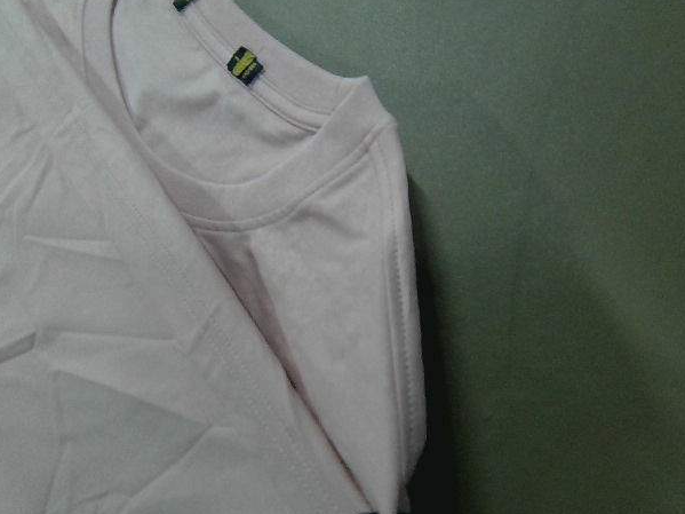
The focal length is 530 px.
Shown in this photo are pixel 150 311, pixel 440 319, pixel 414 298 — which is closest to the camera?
pixel 414 298

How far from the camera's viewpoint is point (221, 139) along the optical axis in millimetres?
234

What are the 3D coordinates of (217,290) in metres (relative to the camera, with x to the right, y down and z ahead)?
(-0.052, 0.014, 0.219)

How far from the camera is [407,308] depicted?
0.18 m

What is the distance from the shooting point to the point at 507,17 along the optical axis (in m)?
0.21

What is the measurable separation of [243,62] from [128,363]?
143 millimetres

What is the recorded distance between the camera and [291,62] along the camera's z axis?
0.757 ft

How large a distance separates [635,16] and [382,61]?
0.318 ft

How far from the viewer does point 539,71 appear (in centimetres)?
20.4

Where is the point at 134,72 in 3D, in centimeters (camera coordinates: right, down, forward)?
(-9.8, -8.7, 25.1)

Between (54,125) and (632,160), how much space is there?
0.26 m

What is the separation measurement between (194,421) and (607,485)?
158mm

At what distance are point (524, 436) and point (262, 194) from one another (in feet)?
0.46

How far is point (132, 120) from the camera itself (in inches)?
9.74

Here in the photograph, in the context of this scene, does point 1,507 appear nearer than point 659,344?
No

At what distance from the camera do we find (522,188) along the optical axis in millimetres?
201

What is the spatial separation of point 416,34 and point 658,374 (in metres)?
0.16

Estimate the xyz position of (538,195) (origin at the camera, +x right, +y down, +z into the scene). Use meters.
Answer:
(0.074, -0.023, 0.199)

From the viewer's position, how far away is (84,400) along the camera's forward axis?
0.24 metres

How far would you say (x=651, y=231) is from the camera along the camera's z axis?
0.19 meters

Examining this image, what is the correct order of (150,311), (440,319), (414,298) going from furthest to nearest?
(150,311)
(440,319)
(414,298)

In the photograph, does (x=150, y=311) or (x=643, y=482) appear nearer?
(x=643, y=482)
